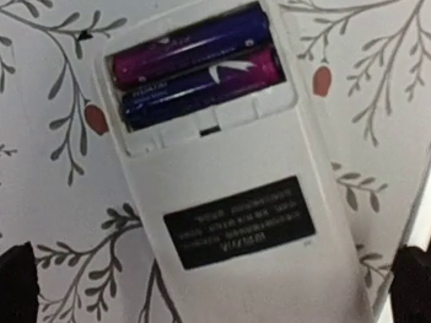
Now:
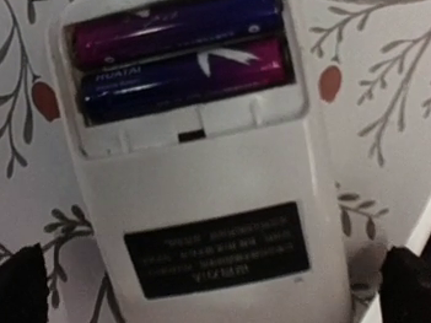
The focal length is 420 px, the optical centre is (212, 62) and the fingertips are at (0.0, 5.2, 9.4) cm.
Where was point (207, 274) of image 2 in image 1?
[232, 243]
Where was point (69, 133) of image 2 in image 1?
[115, 138]
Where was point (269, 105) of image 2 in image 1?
[267, 100]
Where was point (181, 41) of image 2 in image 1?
[195, 58]
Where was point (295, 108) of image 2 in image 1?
[287, 100]
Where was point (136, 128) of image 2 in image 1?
[167, 129]
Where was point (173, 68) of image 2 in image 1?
[191, 80]
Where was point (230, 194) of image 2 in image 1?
[243, 174]
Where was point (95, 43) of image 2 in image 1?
[130, 68]
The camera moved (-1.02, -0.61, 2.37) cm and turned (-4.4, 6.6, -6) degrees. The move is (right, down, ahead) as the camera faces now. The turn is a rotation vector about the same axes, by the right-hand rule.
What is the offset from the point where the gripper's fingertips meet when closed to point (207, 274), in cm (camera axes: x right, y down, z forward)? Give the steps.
Match in image 1: (232, 243)
Lens distortion: large, but it has little effect on this depth
Corrected for the turn = (232, 243) rotated by (4.4, -6.6, 6) degrees = (167, 205)
Shift in y = 205 - 274 = -69 px
Pixels from centre = 205 - 62 = 143 px
Depth = (focal length * move down - pixels from centre * move ahead) / shift = (420 * (-0.61) - 143 * 2.37) / (-69) = (-256.2 - 338.91) / (-69) = -595.11 / (-69) = 8.6 cm
Right of the camera ~ -0.1 cm
Down from the camera ~ 4.8 cm
From the fingertips = (right, down, depth) - fingertips = (-0.1, 4.8, 8.6) - (0.0, 5.2, 9.4) = (-0.1, -0.4, -0.8) cm
Between the fingers? yes
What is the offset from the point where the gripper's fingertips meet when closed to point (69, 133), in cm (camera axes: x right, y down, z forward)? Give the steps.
Match in image 1: (115, 138)
Lens distortion: small
Corrected for the turn = (115, 138) rotated by (4.4, -6.6, 6) degrees = (58, 94)
Shift in y = 94 - 133 = -39 px
Pixels from centre = 94 - 62 = 32 px
Depth = (focal length * move down - pixels from centre * move ahead) / shift = (420 * (-0.61) - 32 * 2.37) / (-39) = (-256.2 - 75.84) / (-39) = -332.04 / (-39) = 8.5 cm
Right of the camera ~ -3.1 cm
Down from the camera ~ 1.5 cm
From the fingertips = (right, down, depth) - fingertips = (-3.1, 1.5, 8.5) - (0.0, 5.2, 9.4) = (-3.1, -3.7, -0.9) cm
Between the fingers? no
